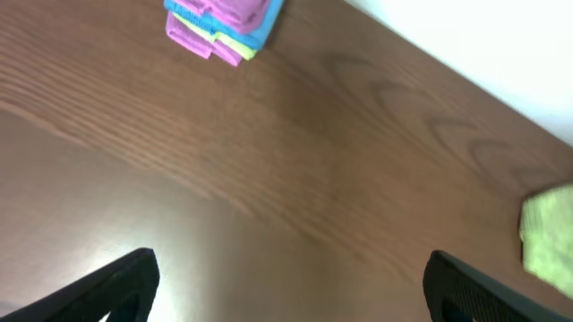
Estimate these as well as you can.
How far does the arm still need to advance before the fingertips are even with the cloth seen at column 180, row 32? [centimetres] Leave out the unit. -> 32.9
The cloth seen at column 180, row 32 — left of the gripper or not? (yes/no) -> yes
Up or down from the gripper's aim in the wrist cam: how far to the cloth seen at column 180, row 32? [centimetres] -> up 5.7
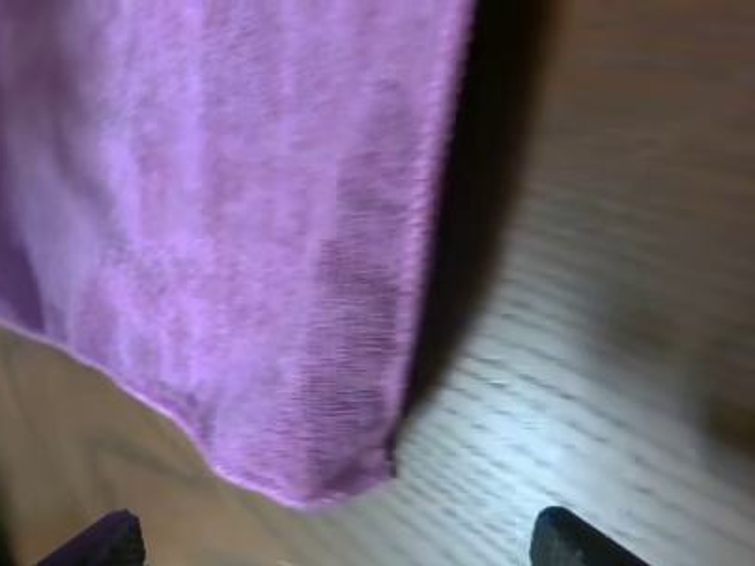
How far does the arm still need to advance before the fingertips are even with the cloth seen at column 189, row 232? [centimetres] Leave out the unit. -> 12.7
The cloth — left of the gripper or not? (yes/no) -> yes
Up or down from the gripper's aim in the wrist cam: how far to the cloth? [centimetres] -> up 1.8
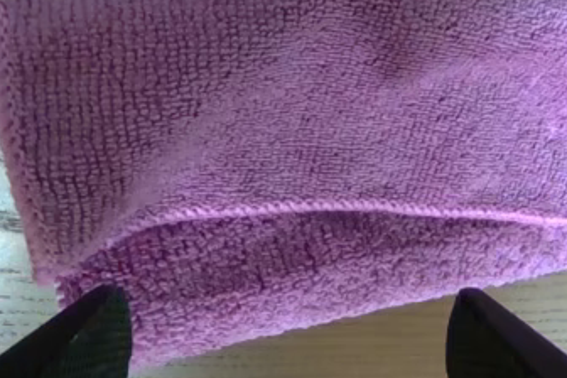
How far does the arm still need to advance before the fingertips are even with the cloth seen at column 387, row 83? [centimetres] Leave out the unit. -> 5.7
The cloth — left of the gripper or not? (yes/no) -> no
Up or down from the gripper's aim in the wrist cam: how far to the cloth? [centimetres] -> up 2.0
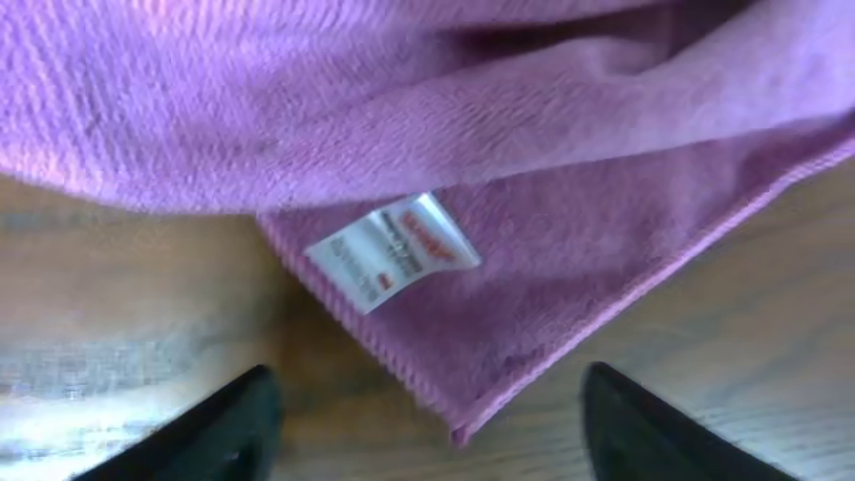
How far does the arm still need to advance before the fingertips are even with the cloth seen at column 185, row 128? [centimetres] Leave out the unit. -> 0.7
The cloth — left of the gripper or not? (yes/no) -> yes
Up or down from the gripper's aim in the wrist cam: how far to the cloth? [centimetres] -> up 5.7
